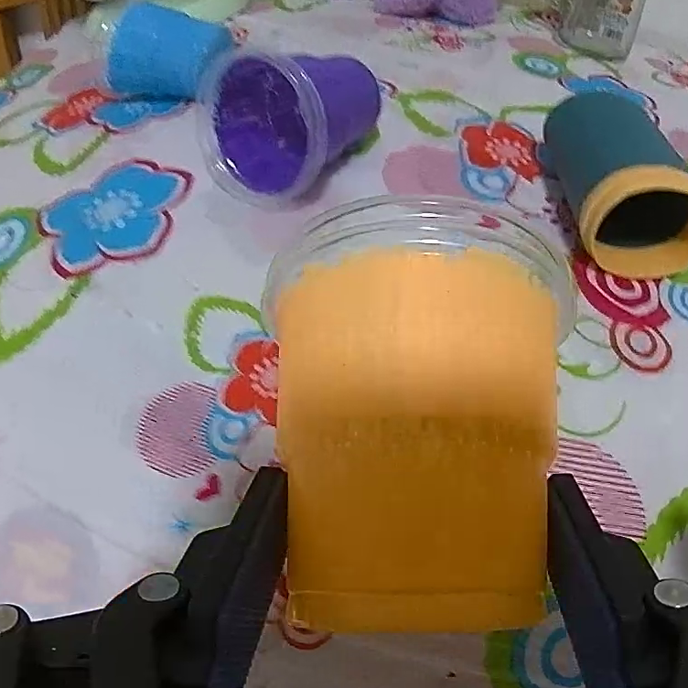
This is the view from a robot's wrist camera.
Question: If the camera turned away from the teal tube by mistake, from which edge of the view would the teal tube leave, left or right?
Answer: right

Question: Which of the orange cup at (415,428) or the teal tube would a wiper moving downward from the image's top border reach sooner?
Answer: the teal tube

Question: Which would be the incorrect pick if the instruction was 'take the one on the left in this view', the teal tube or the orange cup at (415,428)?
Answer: the teal tube

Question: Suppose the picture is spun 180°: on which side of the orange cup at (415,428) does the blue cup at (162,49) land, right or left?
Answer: right

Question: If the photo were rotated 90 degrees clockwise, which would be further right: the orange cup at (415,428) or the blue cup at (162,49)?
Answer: the blue cup

